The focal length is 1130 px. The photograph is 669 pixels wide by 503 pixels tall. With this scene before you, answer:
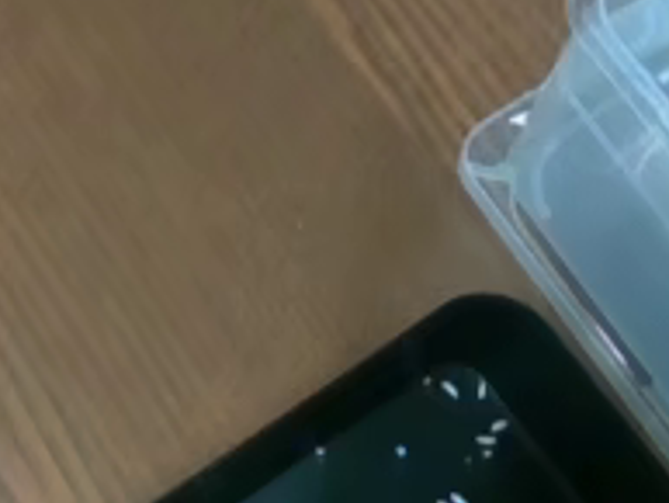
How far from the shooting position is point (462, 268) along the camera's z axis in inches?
15.96

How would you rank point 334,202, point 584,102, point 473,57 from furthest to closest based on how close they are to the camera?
point 473,57 > point 334,202 > point 584,102

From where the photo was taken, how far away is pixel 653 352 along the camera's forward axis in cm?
39.1

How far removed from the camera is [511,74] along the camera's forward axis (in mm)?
446

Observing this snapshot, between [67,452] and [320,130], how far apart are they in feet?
0.49

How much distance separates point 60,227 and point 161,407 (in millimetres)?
72

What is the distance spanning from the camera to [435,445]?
1.224 feet

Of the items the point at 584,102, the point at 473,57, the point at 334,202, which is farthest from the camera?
the point at 473,57

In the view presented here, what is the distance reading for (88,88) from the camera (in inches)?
15.96

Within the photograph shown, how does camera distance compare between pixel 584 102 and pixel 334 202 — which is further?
pixel 334 202

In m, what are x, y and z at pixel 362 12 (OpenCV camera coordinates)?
(0.009, -0.091, 0.444)

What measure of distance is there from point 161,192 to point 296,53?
0.08 meters

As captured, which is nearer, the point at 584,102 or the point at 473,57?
the point at 584,102

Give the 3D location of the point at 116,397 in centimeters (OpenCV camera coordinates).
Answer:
(-7.1, 4.7, 35.9)

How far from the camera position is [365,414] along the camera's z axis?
37.2cm

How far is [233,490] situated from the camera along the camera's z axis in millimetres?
351

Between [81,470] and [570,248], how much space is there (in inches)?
7.33

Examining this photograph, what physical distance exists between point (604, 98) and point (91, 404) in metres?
0.18

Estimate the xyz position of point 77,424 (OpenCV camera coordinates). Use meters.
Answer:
(-0.082, 0.056, 0.353)

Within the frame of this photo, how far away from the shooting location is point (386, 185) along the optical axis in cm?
41.4

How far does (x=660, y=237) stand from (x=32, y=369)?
0.660ft

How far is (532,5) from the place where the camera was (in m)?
0.46
